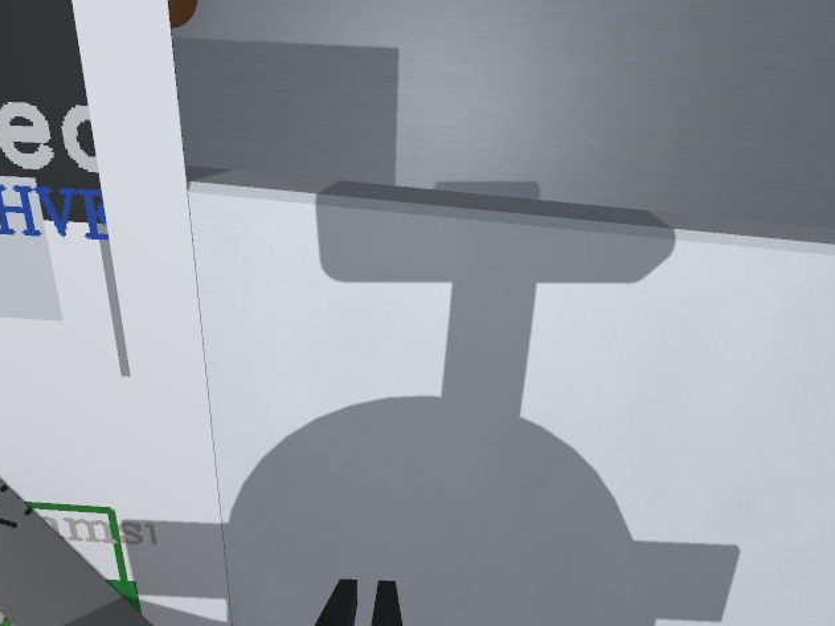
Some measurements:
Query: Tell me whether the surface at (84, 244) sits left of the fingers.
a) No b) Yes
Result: b
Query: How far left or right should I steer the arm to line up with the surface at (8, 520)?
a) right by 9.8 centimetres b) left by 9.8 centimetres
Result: b
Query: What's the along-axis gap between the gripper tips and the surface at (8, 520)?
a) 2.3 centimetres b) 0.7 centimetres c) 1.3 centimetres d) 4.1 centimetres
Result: d
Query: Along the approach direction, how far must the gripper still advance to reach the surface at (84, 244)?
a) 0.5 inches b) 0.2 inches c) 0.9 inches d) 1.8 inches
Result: d
